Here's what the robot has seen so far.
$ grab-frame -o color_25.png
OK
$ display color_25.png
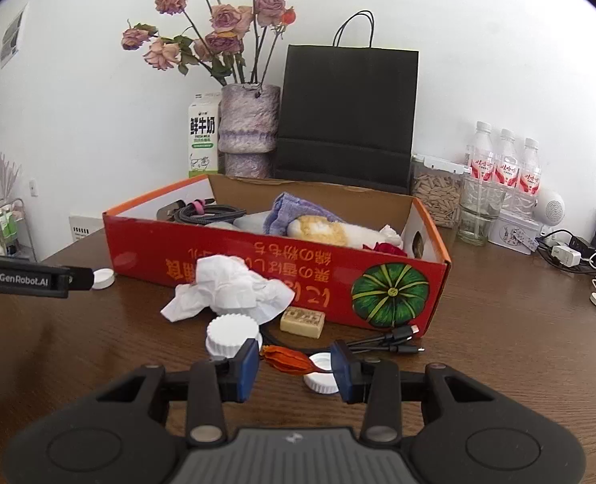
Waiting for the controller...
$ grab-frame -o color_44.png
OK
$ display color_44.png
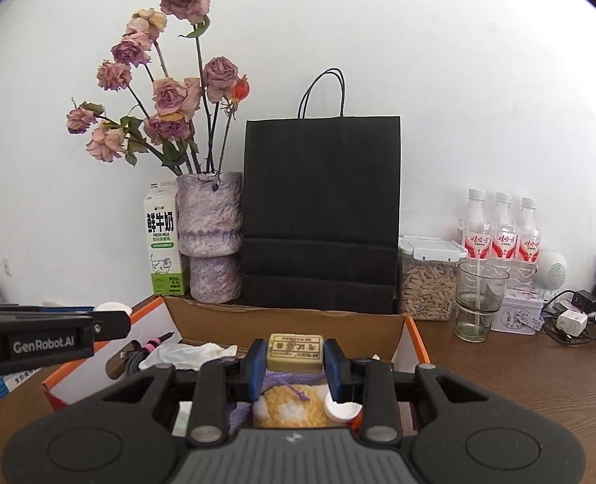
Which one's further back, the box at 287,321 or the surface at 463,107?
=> That's the surface at 463,107.
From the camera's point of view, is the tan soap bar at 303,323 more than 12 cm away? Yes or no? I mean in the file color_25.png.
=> yes
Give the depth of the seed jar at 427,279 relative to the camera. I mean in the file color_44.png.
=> Depth: 44.3 cm.
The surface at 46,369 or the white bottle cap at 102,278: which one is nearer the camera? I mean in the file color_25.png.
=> The surface at 46,369 is the nearer one.
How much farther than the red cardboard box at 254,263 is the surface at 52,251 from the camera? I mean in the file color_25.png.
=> The surface at 52,251 is 91.6 cm farther back.
